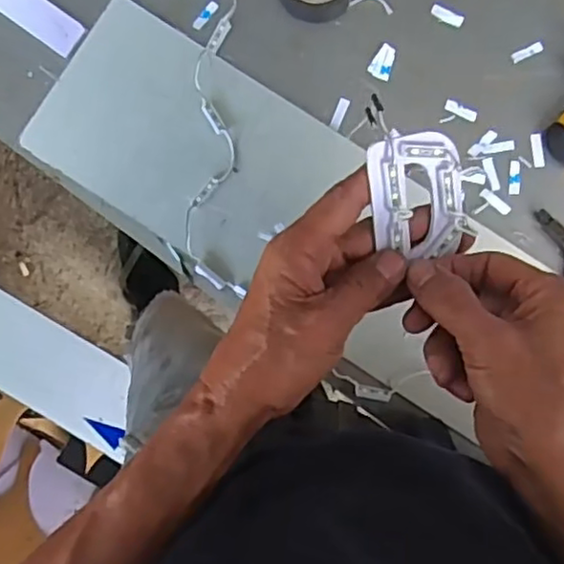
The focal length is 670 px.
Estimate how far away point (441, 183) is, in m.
0.355
